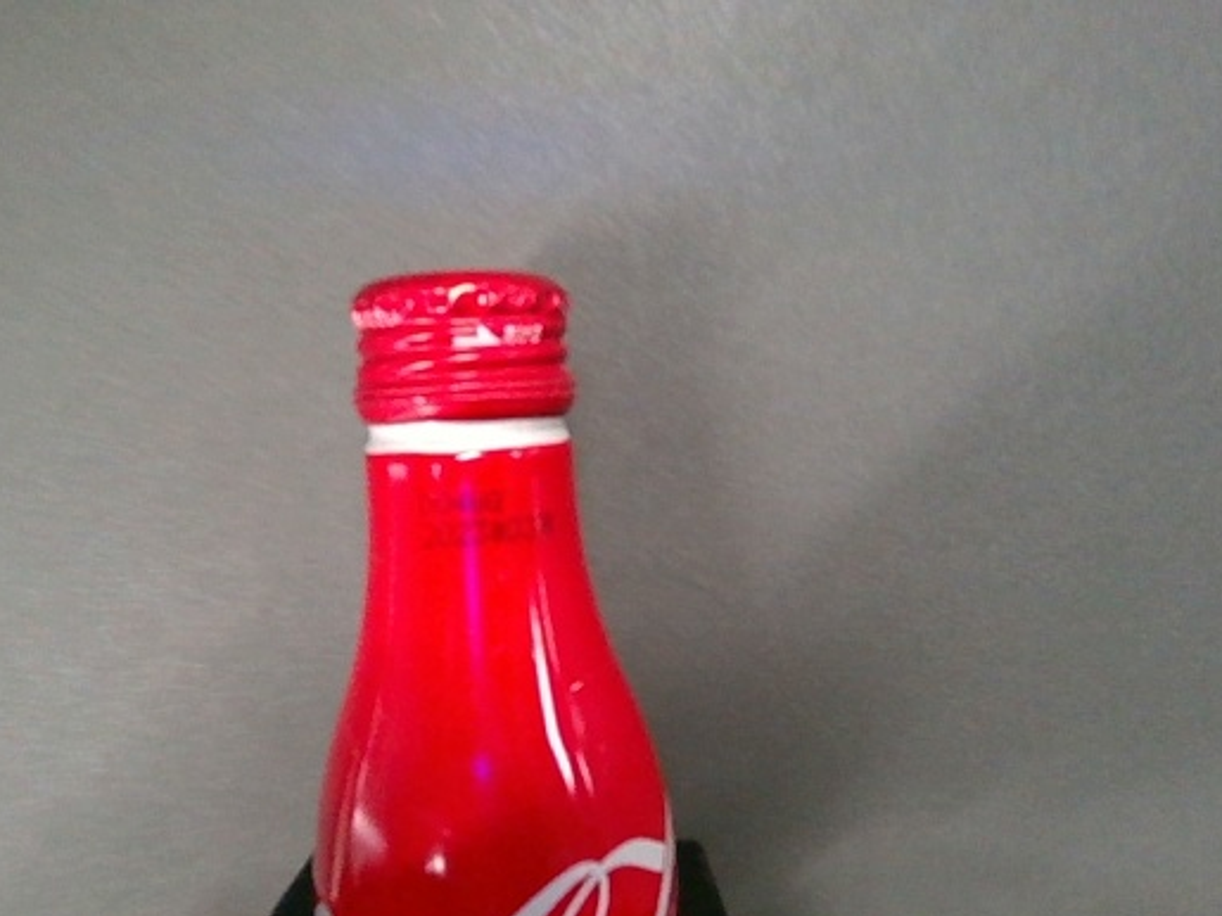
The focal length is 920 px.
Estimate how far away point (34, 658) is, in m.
0.163
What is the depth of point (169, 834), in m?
0.168
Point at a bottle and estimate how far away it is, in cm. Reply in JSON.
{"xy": [494, 879], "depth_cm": 10.0}
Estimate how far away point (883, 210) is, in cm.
14.7
